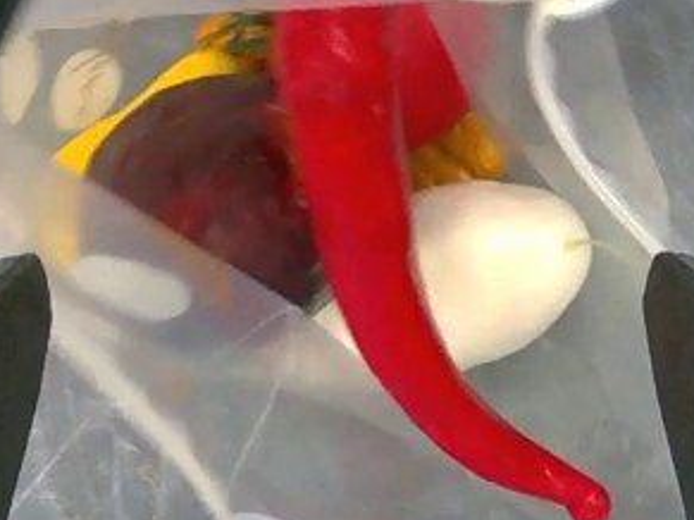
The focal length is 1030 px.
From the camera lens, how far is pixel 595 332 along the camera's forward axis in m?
0.34

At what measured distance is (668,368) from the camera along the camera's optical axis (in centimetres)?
13.9

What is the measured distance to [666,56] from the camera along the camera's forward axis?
34.4cm

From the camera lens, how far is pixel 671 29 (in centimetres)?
34.4

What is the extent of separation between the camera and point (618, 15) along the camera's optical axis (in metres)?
0.35

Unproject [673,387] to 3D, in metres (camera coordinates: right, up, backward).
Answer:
(0.043, -0.017, -0.138)

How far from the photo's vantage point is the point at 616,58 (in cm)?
35.0

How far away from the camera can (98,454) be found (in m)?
0.41

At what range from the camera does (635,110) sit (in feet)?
1.14

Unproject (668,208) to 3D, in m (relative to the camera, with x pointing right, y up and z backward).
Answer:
(0.106, 0.017, -0.340)

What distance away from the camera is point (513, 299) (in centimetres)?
29.7
